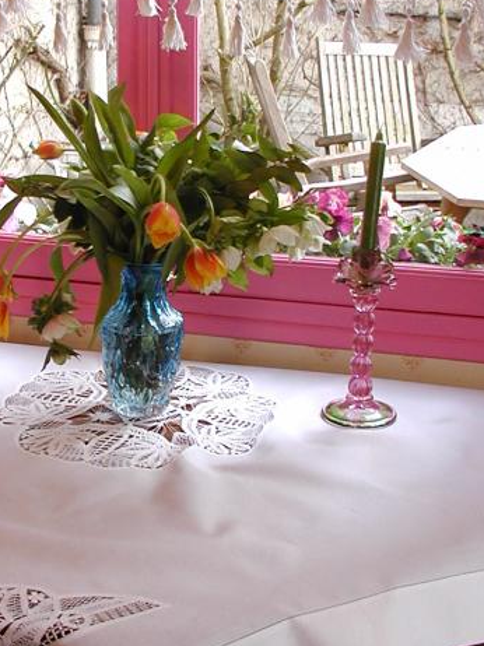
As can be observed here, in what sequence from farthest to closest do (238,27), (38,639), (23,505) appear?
(238,27) → (23,505) → (38,639)

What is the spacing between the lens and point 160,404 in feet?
5.41

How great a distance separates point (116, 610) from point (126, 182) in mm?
584

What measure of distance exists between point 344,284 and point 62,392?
0.46 metres

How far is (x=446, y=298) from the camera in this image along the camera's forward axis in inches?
74.5

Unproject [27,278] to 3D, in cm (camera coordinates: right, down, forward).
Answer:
(-38, -8, 204)

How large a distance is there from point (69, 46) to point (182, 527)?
3.07ft

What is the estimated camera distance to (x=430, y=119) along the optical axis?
1847mm

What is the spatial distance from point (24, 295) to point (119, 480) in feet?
2.24

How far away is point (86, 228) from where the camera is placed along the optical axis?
62.0 inches

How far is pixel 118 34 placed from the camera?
189cm

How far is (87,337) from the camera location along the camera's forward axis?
2059 millimetres

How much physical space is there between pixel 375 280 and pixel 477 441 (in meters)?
0.26

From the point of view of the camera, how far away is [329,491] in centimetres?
146

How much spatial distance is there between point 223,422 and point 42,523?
37cm

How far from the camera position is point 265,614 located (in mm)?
1210

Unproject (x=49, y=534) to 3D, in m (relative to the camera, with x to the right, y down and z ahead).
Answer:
(-0.22, 0.25, 1.33)

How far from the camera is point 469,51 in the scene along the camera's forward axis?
161 centimetres

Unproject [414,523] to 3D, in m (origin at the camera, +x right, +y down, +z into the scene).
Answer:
(0.20, 0.24, 1.39)

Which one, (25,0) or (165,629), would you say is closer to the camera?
(165,629)

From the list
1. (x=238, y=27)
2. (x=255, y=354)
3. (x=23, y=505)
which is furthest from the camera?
(x=255, y=354)

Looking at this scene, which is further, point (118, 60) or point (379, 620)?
point (118, 60)

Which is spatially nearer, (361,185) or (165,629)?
(165,629)
